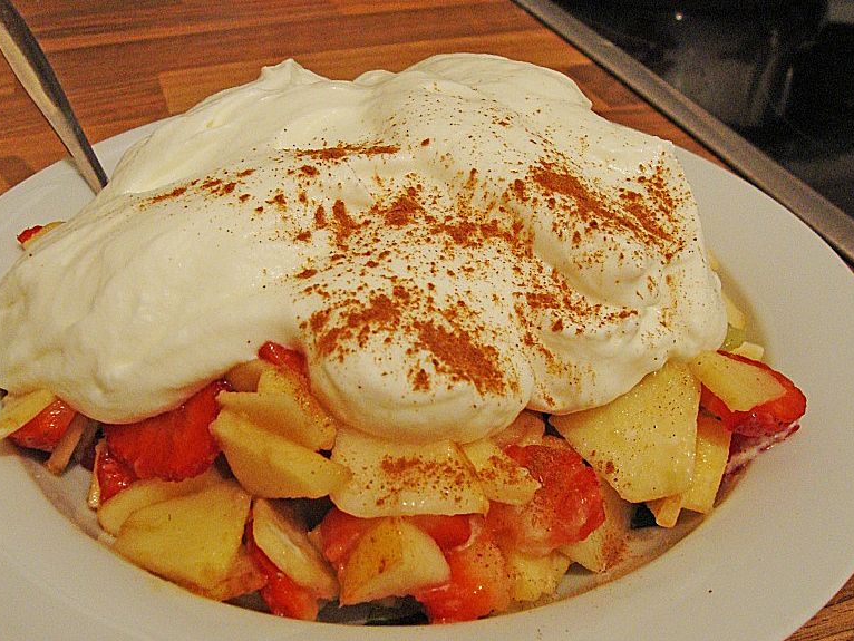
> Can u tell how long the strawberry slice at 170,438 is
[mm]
I'd say 29 mm.
